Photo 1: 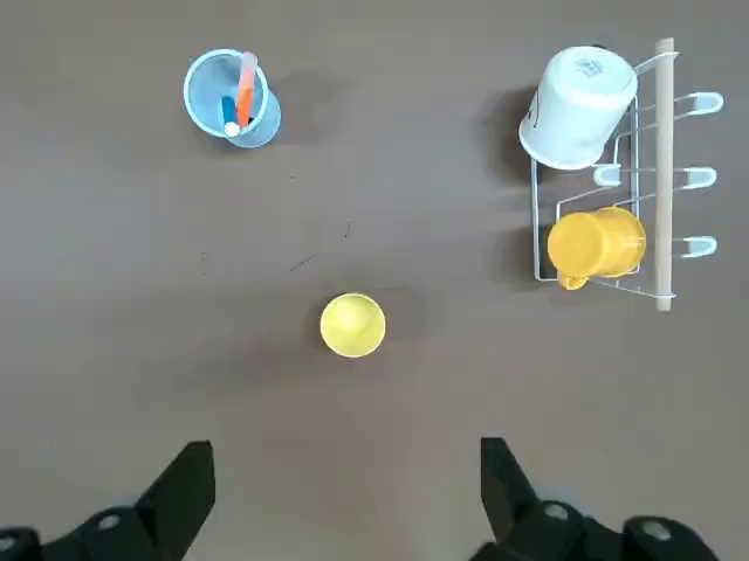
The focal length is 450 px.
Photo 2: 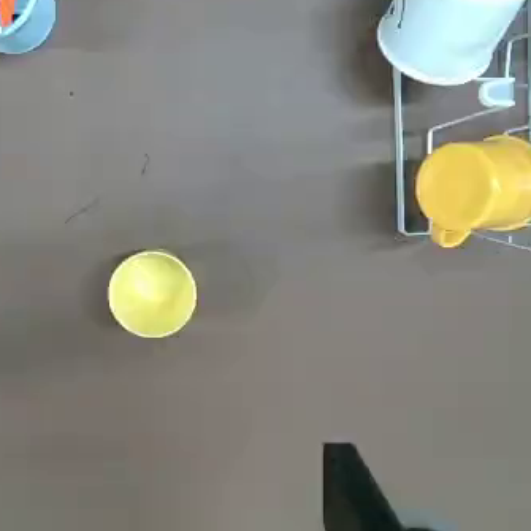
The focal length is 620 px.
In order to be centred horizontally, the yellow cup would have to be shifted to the right.
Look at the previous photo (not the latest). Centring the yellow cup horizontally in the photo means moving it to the left.
